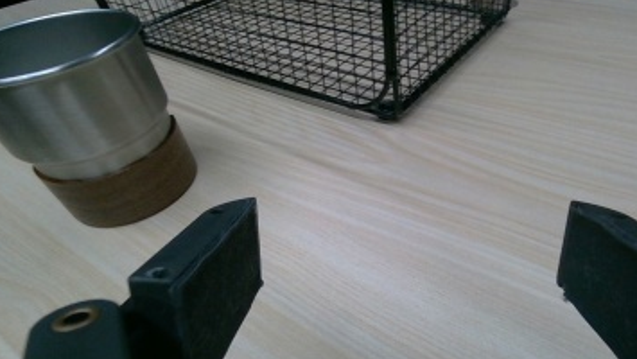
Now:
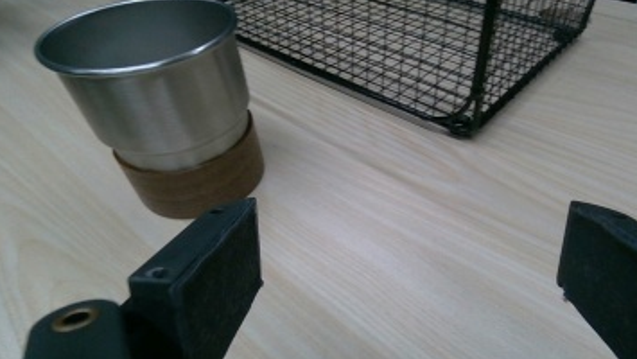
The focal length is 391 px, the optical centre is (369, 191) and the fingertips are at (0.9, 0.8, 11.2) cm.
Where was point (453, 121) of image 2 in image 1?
[379, 107]
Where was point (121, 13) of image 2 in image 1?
[25, 30]
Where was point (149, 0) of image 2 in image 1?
[55, 16]
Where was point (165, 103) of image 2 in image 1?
[73, 108]
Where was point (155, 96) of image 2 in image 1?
[60, 101]
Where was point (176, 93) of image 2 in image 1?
[83, 97]
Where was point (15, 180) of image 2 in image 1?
out of view
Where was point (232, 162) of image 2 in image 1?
[156, 164]
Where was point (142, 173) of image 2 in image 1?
[64, 184]
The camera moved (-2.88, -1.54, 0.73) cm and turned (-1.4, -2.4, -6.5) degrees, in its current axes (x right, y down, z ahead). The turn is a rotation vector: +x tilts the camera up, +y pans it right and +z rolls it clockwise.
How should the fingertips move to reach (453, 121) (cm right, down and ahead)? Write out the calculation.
Same point in image 1: (379, 107)
Lens distortion: small
Without the rotation = (379, 107) rotated by (1.4, 2.4, 6.5) degrees = (406, 99)
Disparity in x = 406 - 453 = -47 px
Pixels from centre = 406 - 369 = 37 px
Depth = (focal length * move right - pixels from centre * move ahead) / disparity = (391 * (-2.88) - 37 * 0.73) / (-47) = (-1126.08 - 27.01) / (-47) = -1153.09 / (-47) = 24.5 cm
Right of the camera = (x - centre x) * depth / focal length = (453 - 369) * 24.5 / 391 = 5.3 cm
Down from the camera = (y - centre y) * depth / focal length = (121 - 191) * 24.5 / 391 = -4.4 cm
Offset = (right, down, depth) - fingertips = (5.3, -4.4, 24.5) - (0.9, 0.8, 11.2) = (4.4, -5.2, 13.3) cm
Would the fingertips close on that exact spot? no
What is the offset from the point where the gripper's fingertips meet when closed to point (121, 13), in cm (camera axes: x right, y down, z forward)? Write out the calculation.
Same point in image 1: (25, 30)
Lens distortion: small
Without the rotation = (25, 30) rotated by (1.4, 2.4, 6.5) degrees = (70, -12)
Disparity in x = 70 - 121 = -51 px
Pixels from centre = 70 - 369 = -299 px
Depth = (focal length * move right - pixels from centre * move ahead) / disparity = (391 * (-2.88) - (-299) * 0.73) / (-51) = (-1126.08 - (-218.27)) / (-51) = -907.81 / (-51) = 17.8 cm
Right of the camera ~ -11.4 cm
Down from the camera ~ -8.3 cm
Offset = (right, down, depth) - fingertips = (-11.4, -8.3, 17.8) - (0.9, 0.8, 11.2) = (-12.3, -9.1, 6.6) cm
Would the fingertips close on that exact spot? no
